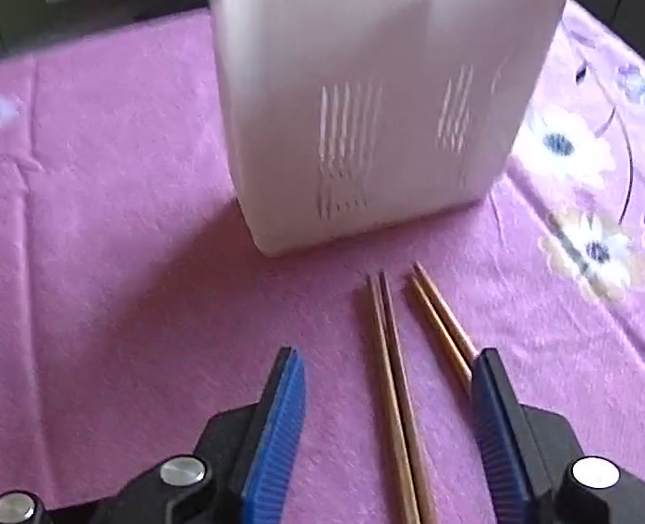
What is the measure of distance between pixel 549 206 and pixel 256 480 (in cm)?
26.6

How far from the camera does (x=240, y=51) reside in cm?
17.9

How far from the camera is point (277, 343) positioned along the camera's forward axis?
24.8cm

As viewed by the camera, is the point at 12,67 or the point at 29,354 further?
the point at 12,67

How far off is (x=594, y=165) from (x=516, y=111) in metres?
0.11

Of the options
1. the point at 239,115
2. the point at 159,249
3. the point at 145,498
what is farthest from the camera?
the point at 159,249

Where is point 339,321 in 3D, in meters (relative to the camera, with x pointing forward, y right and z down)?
(0.256, 0.007, 0.027)

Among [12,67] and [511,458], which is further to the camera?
[12,67]

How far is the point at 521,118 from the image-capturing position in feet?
0.82

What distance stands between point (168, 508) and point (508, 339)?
208 mm

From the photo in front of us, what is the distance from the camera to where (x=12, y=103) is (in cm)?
34.5

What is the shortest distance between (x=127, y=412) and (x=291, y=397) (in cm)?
14.6

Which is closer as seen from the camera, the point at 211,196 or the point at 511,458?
the point at 511,458

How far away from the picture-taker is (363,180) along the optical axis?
9.83 inches

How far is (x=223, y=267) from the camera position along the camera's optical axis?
271 mm

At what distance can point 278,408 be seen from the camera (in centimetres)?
10.1

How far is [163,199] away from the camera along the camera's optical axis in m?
0.30

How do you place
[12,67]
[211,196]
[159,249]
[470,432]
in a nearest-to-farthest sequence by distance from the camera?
[470,432], [159,249], [211,196], [12,67]

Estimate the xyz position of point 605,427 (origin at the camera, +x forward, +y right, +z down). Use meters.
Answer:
(0.224, 0.124, 0.076)

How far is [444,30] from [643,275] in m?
0.18

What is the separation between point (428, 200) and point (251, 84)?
0.12 metres

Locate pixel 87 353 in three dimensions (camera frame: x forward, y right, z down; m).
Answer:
(0.241, -0.107, 0.042)

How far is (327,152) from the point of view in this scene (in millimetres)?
228
